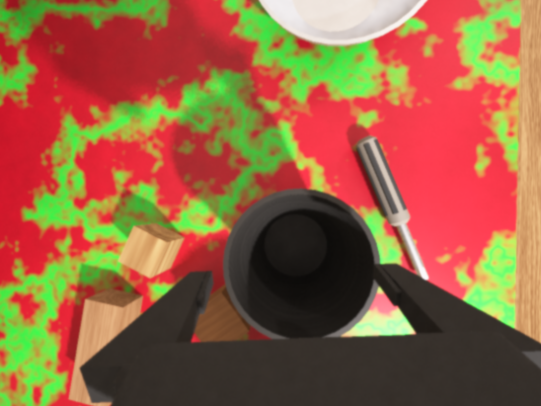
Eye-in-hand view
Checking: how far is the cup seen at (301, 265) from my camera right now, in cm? 21.2
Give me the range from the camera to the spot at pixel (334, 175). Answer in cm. 21.7
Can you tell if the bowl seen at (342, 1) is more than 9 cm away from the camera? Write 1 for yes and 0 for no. 1
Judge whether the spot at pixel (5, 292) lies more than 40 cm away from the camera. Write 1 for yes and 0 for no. 0
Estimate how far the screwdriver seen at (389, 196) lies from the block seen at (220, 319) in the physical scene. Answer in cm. 15.6
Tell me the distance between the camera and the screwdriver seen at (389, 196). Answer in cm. 19.6
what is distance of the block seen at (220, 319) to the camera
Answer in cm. 18.5
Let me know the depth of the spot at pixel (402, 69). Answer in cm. 21.5
